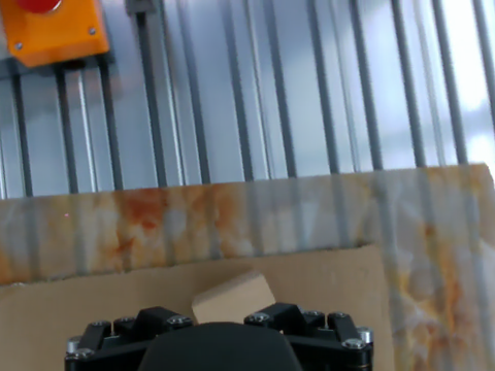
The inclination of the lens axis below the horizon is 83°.
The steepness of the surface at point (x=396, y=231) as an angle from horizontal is 1°.
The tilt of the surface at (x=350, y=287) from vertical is 88°.
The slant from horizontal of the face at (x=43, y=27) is 8°.
